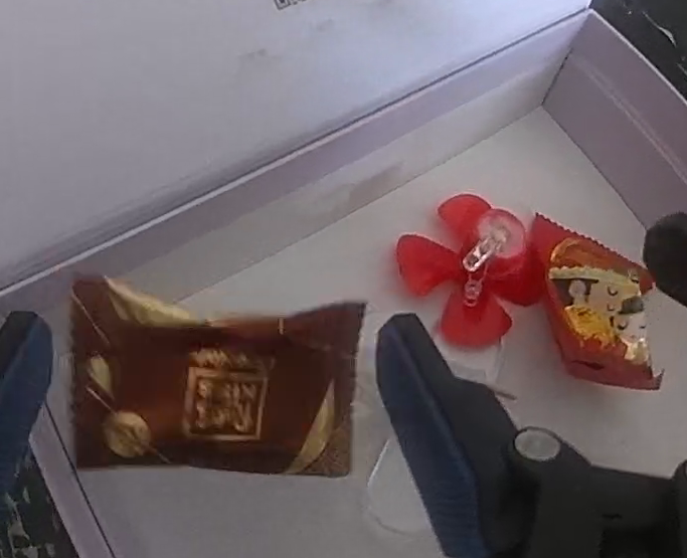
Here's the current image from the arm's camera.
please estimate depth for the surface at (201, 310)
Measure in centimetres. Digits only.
20
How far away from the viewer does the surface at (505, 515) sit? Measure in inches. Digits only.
3
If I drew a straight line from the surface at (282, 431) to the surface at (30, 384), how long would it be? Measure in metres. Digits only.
0.05
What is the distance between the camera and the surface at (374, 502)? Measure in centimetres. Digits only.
18
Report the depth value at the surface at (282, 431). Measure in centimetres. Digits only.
13
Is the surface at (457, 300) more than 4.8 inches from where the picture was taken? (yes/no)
Yes.
